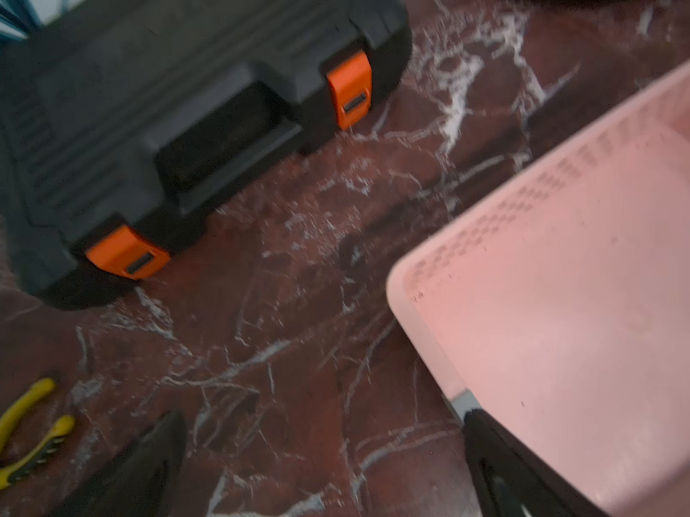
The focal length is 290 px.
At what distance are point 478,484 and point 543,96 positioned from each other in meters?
0.318

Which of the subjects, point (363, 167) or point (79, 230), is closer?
point (79, 230)

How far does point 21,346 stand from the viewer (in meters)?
0.256

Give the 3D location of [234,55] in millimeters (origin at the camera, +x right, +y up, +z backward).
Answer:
(-92, 156, -232)

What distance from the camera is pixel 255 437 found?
0.218m

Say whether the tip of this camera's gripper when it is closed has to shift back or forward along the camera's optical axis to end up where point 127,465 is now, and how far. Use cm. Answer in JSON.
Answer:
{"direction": "back", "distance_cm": 2.9}

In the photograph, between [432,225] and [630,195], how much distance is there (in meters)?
0.151

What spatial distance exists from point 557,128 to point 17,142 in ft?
1.561

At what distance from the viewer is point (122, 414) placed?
0.756 feet

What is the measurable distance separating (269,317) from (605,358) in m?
0.246

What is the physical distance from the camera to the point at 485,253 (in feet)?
0.801

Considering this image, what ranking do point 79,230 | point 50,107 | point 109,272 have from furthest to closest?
point 50,107 → point 109,272 → point 79,230

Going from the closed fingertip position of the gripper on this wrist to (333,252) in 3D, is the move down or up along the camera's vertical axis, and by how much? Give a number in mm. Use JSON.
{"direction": "up", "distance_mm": 55}

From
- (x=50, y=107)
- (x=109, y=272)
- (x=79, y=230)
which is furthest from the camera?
(x=50, y=107)

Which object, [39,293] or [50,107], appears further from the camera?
[50,107]

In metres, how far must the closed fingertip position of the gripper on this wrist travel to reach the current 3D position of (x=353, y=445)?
0.140

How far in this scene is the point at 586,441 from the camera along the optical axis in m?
0.201

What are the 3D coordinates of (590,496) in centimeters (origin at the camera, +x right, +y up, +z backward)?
(15.1, -13.8, -19.2)

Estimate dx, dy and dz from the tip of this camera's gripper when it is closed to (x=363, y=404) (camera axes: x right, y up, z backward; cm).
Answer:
(2.1, -5.2, -12.4)

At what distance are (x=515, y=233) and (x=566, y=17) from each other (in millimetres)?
236

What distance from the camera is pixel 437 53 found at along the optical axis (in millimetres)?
313

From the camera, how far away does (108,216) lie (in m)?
0.198

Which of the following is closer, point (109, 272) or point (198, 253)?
point (109, 272)

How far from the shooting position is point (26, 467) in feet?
0.692

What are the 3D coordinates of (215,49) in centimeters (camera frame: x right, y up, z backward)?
(-11.0, 16.5, -23.6)

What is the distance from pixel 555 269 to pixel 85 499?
28.2cm

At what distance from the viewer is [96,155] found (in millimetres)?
215
